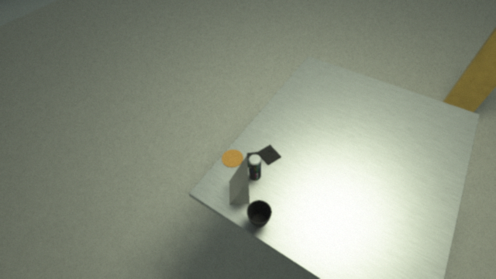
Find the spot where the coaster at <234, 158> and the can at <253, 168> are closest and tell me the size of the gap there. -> 6.6 cm
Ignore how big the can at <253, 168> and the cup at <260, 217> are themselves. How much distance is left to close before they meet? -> 13.4 cm
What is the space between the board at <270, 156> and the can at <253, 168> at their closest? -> 5.5 cm
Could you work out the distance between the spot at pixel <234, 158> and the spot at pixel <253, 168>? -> 17.8 cm
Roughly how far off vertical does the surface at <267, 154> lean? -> 87°
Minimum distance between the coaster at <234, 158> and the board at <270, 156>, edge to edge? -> 6.9 cm
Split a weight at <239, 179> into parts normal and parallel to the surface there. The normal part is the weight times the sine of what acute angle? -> 24°
